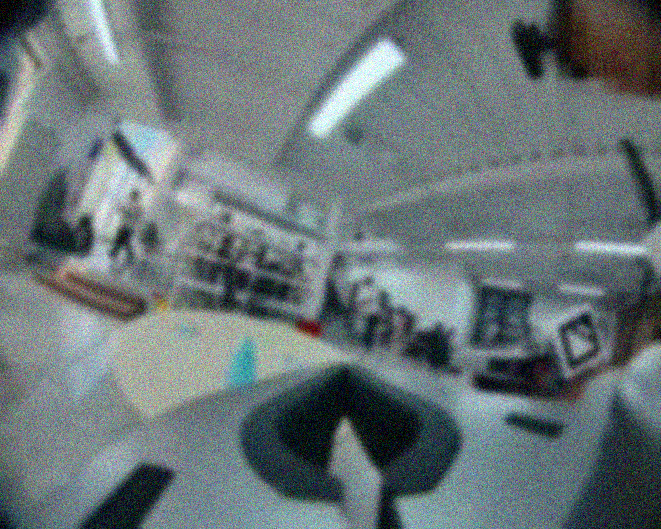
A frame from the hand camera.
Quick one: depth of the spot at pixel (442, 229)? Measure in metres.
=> 3.4
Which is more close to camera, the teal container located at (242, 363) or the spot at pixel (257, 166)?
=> teal container located at (242, 363)
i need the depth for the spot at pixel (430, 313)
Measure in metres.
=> 4.6
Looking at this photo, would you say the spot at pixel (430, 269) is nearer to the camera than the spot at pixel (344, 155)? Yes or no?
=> No
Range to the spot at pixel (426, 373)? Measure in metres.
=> 2.9
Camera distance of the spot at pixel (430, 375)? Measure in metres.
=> 2.7
